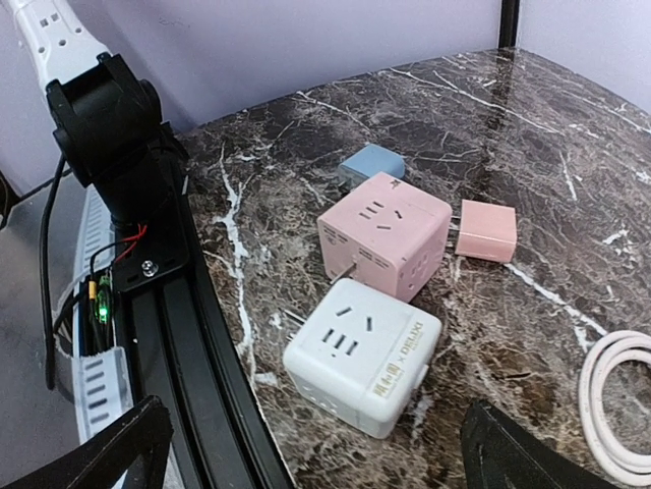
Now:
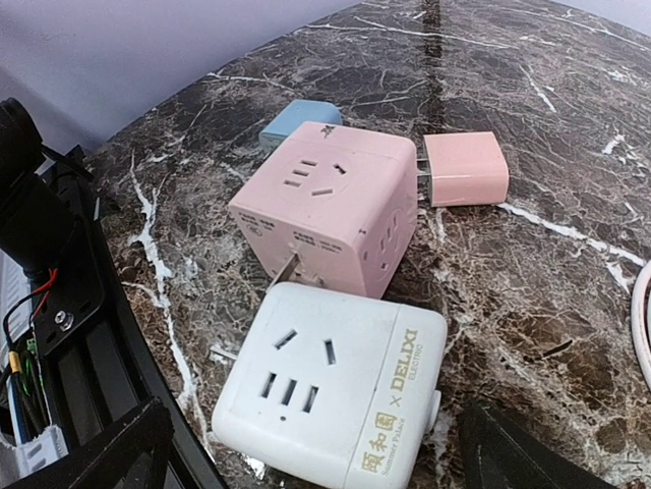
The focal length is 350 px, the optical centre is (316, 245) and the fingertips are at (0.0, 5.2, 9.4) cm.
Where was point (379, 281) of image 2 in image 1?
[405, 295]
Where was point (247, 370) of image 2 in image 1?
[316, 324]
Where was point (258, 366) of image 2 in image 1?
[323, 323]
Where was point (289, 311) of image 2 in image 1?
[349, 295]
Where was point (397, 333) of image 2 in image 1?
[410, 322]
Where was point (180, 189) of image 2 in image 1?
[263, 190]
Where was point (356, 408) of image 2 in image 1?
[377, 358]
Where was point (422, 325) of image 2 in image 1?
[427, 322]
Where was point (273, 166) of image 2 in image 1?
[353, 200]
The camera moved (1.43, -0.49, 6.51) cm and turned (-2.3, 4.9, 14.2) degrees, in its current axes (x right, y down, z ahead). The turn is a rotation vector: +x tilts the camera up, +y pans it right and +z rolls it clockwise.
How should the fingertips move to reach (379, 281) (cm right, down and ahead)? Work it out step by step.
Same point in image 1: (405, 295)
Lens distortion: small
With the camera's turn undone = (405, 295) rotated by (2.3, -4.9, -14.2) degrees = (381, 261)
Parallax in y = 261 - 281 = -20 px
Pixels from centre = 261 - 245 = 16 px
Depth = (focal length × move down - pixels from centre × move ahead) / parallax = (350 × (-0.49) - 16 × 6.51) / (-20) = (-171.5 - 104.16) / (-20) = -275.66 / (-20) = 13.8 cm
Right of the camera = (x - centre x) × depth / focal length = (379 - 316) × 13.8 / 350 = 2.5 cm
Down from the camera = (y - centre y) × depth / focal length = (281 - 245) × 13.8 / 350 = 1.4 cm
Offset = (right, down, depth) - fingertips = (2.5, 1.4, 13.8) - (0.0, 5.2, 9.4) = (2.5, -3.8, 4.4) cm
Between the fingers? no
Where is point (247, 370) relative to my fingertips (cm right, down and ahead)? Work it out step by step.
Same point in image 1: (316, 324)
Lens distortion: too large to triangulate
Depth by eye ≈ 9.3 cm
Right of the camera ≈ -1.9 cm
Down from the camera ≈ 3.5 cm
Offset = (right, down, depth) - fingertips = (-1.9, 3.5, 9.3) - (0.0, 5.2, 9.4) = (-1.9, -1.7, -0.1) cm
Between the fingers? maybe
